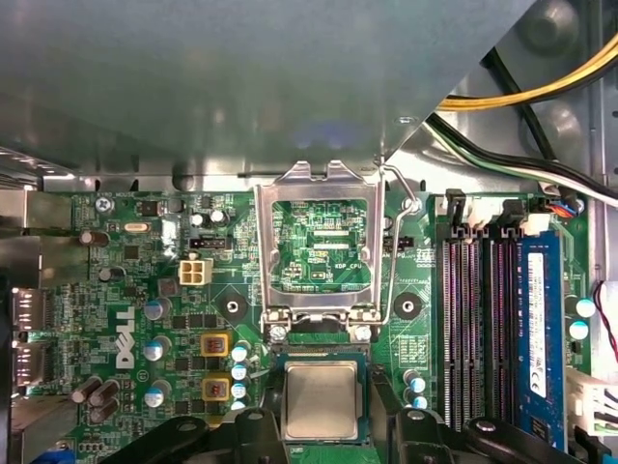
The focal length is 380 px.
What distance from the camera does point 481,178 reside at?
0.17 meters

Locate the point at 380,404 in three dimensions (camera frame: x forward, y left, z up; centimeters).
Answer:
(12.5, -2.4, -5.5)

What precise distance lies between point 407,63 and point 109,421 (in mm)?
178

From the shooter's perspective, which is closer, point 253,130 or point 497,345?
point 253,130

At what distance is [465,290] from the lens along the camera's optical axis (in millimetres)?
162

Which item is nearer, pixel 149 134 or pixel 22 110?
pixel 22 110

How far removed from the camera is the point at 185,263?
0.15 m

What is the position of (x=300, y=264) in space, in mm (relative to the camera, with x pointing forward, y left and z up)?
(165, 4, -12)

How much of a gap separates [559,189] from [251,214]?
0.442 feet

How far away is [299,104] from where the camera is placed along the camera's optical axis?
0.09 meters

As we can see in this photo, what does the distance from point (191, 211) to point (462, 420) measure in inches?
5.75

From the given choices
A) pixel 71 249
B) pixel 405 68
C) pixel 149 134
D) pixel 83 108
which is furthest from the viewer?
pixel 71 249

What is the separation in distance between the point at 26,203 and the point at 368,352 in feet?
0.47

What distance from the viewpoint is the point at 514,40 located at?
0.18 meters

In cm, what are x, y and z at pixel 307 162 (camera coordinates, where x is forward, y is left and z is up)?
(13.6, 0.1, 2.6)

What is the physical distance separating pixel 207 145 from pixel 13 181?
3.87 inches

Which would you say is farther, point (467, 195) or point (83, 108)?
point (467, 195)

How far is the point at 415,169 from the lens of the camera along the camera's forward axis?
176 millimetres

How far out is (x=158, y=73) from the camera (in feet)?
0.24

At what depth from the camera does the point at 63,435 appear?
0.497 ft

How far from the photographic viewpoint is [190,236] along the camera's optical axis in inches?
6.49

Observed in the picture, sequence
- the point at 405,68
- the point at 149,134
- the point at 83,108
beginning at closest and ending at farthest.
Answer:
the point at 405,68
the point at 83,108
the point at 149,134

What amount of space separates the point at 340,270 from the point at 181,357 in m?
0.08
